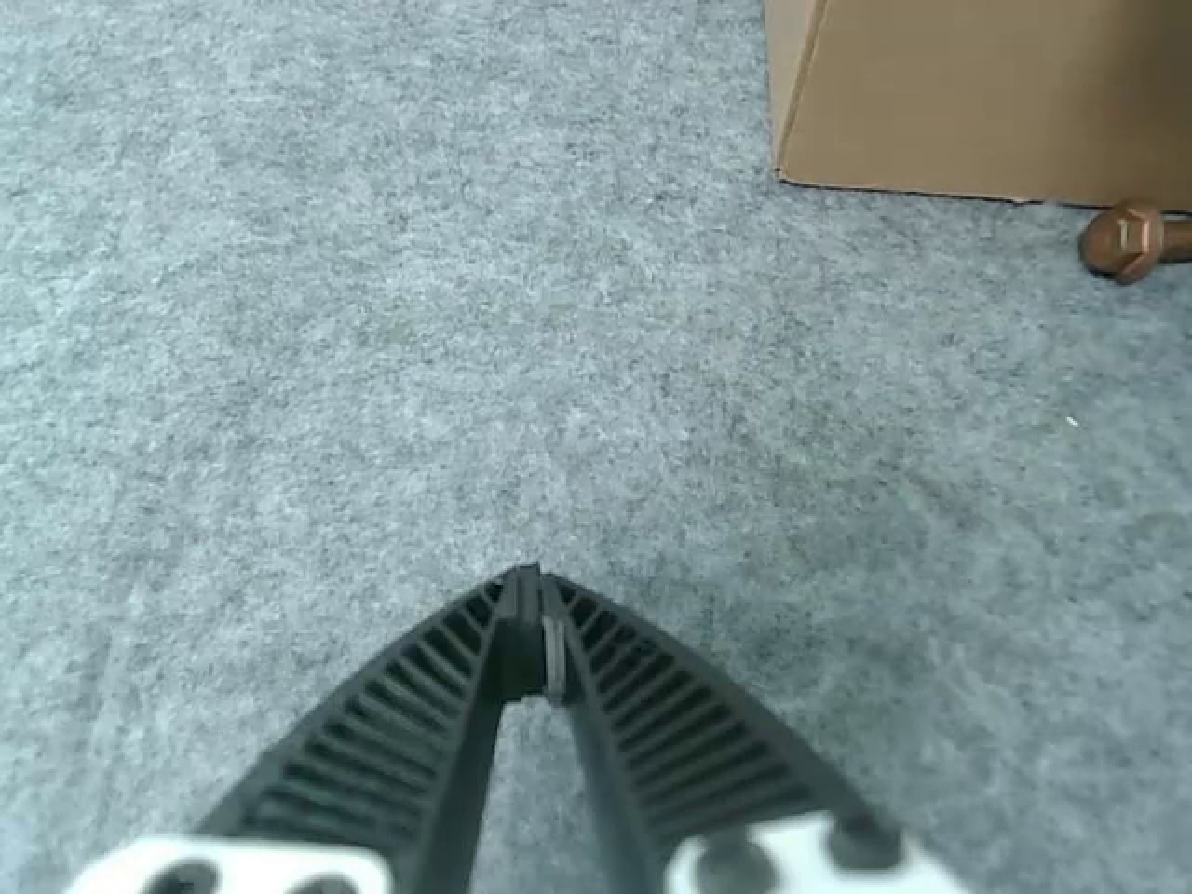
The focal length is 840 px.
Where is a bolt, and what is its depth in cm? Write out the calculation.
Pixel: (1127, 241)
Opposite edges: (1135, 202), (1135, 280)
Size in pixels = 280 - 202 = 78 px
Real size ~ 1.9 cm
Depth = focal length * real size / size in pixels = 840 * 1.9 / 78 = 20.5 cm
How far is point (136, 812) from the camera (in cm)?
15.7
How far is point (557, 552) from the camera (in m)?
0.183
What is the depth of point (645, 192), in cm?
23.6
